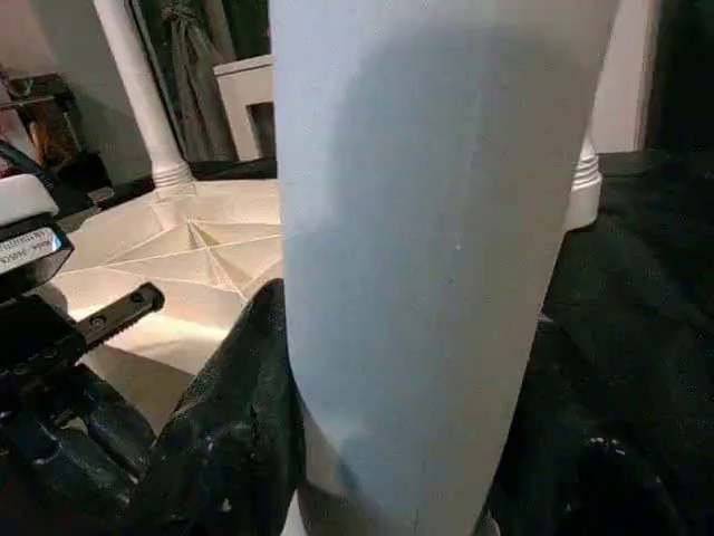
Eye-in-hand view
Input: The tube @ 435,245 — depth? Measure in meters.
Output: approximately 0.050 m
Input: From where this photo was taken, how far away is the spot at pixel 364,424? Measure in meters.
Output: approximately 0.064 m
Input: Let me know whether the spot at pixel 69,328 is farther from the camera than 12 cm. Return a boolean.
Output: true
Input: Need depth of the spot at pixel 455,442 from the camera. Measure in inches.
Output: approximately 2.5 in
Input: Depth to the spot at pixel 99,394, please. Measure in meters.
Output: approximately 0.206 m
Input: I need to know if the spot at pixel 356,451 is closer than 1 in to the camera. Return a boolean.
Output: false
